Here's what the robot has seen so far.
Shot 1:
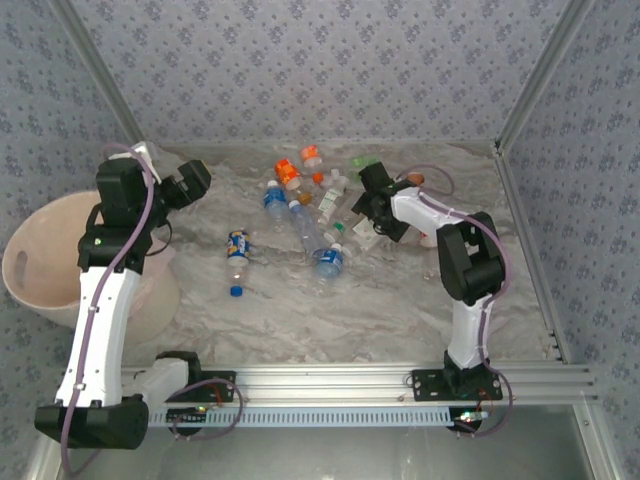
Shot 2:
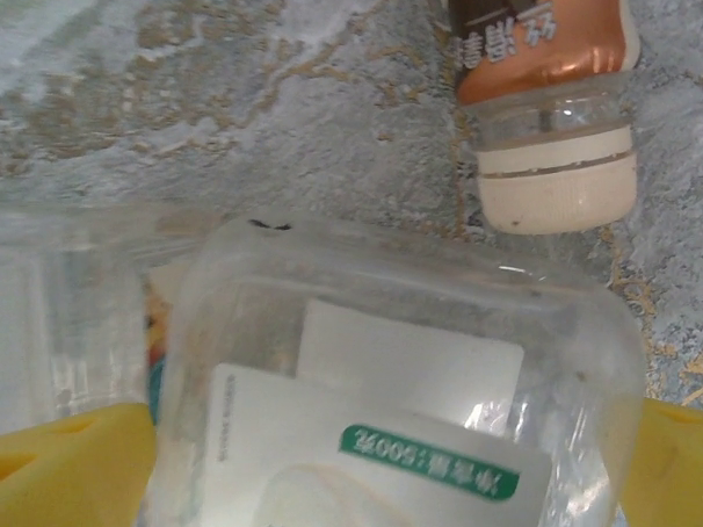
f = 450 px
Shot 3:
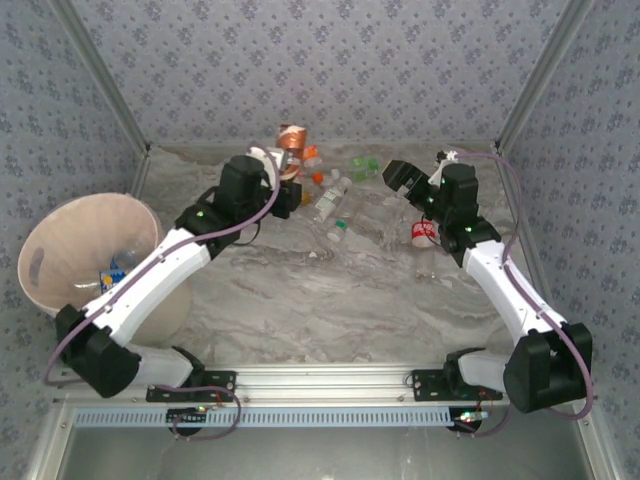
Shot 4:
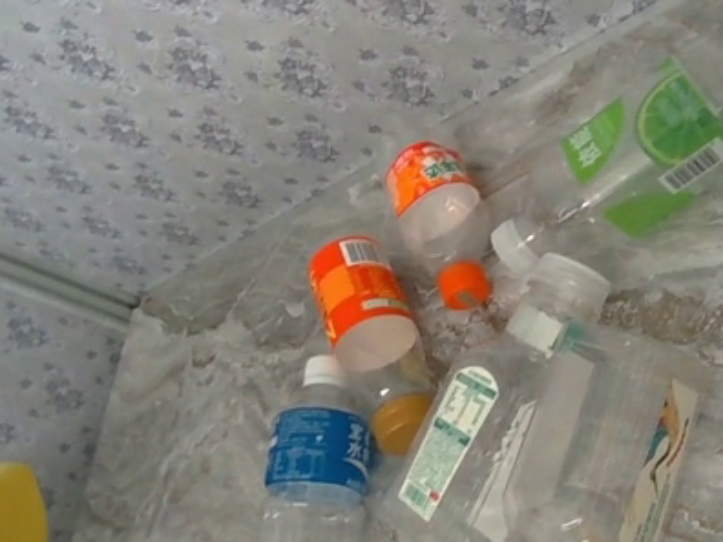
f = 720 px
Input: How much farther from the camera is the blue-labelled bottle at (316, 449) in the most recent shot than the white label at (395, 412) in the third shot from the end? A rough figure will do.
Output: 35 centimetres.
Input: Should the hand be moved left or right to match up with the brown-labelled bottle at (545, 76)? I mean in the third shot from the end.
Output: Right.
